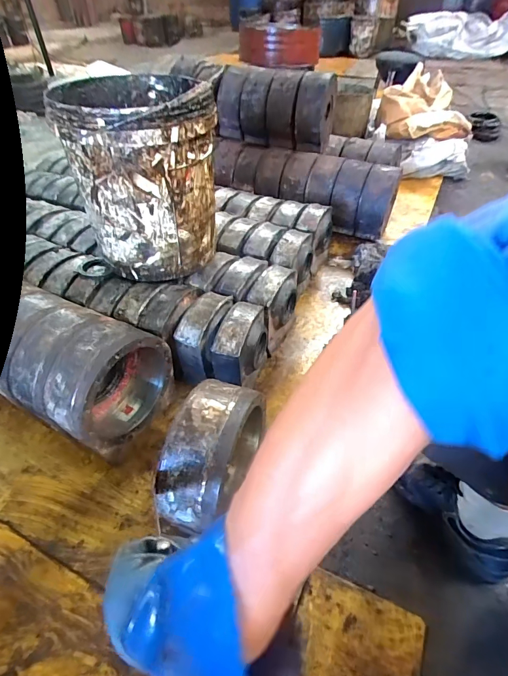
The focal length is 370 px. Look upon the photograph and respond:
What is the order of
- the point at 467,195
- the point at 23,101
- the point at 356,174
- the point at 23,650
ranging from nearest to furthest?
the point at 23,650
the point at 356,174
the point at 467,195
the point at 23,101

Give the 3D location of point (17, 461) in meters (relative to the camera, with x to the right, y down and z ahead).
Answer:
(-0.459, 0.241, 0.726)

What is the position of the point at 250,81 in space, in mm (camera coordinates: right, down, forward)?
(-11, -801, 1166)

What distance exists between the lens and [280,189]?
1254mm

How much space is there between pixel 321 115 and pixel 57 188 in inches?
33.89

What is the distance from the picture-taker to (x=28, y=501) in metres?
0.67

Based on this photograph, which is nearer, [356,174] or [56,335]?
[56,335]

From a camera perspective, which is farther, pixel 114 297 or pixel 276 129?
pixel 276 129

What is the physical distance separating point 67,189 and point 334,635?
4.096 feet

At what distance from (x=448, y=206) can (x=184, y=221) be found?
1151 millimetres

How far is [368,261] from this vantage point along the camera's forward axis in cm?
113.5

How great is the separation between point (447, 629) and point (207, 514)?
1.297ft

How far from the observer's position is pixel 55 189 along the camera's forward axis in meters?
1.14

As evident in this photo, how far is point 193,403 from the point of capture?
1.758 ft

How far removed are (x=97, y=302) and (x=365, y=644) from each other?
769mm

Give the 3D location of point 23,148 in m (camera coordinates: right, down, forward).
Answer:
(-1.247, -1.027, 2.021)

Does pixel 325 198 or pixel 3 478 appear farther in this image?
pixel 325 198

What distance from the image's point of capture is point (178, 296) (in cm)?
81.0

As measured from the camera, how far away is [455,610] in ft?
1.83

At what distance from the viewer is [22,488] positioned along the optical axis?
686 millimetres

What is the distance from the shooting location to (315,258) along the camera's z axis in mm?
1112

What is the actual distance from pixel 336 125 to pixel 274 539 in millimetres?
1874

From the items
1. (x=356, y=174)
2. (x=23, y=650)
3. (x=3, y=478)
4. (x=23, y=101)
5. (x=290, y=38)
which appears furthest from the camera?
(x=290, y=38)
